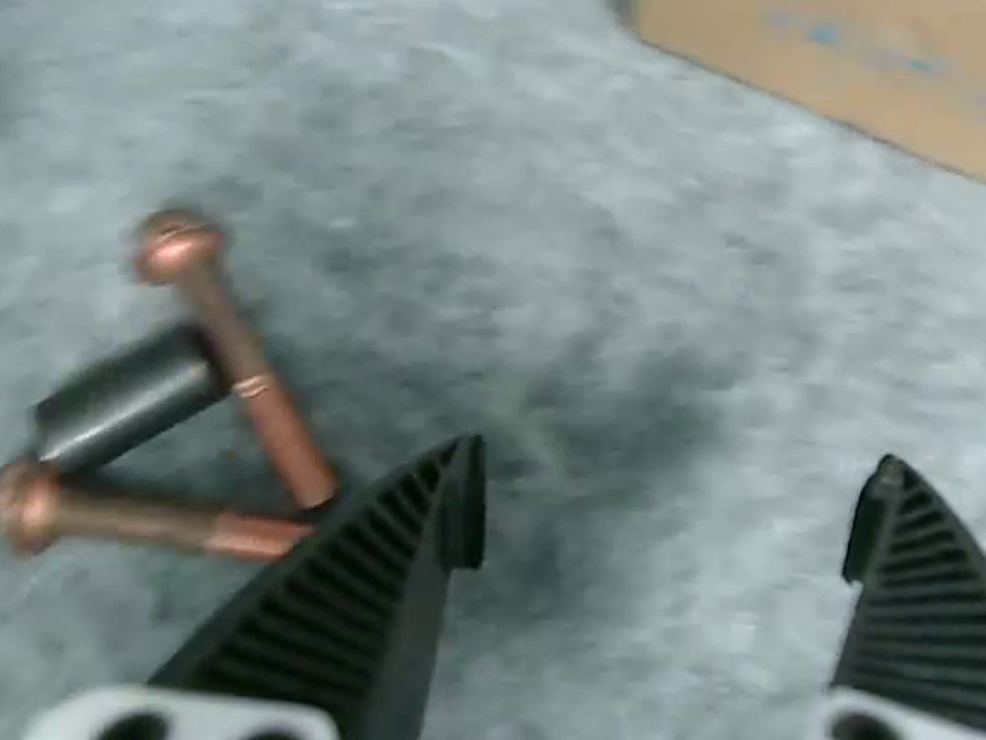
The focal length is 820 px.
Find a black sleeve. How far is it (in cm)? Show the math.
Position in the image: (126, 395)
Edges: (100, 360), (145, 441)
Apparent size = √((145 - 100)² + (441 - 360)²) = 93 px
Real size ≈ 1.9 cm
Distance = focal length · real size / apparent size = 820 · 1.9 / 93 = 16.8 cm
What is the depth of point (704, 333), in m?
0.178
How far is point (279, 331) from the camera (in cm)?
18.1
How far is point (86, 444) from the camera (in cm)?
16.2
